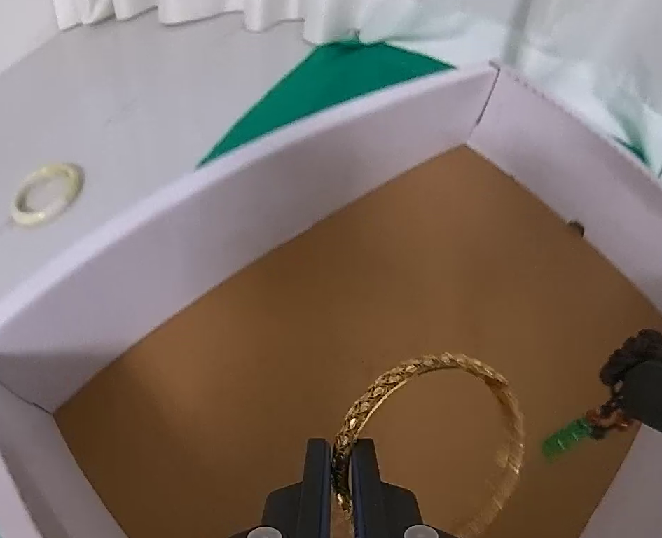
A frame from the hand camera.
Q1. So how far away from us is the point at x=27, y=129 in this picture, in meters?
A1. Approx. 0.429 meters

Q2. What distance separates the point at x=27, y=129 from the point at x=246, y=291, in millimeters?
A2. Approx. 406 millimeters

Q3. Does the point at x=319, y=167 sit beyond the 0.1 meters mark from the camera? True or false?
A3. True

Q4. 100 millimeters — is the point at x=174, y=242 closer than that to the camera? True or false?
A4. False

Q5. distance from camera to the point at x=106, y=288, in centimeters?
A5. Approx. 21.0 centimeters

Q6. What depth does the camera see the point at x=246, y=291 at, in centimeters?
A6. Approx. 29.3 centimeters

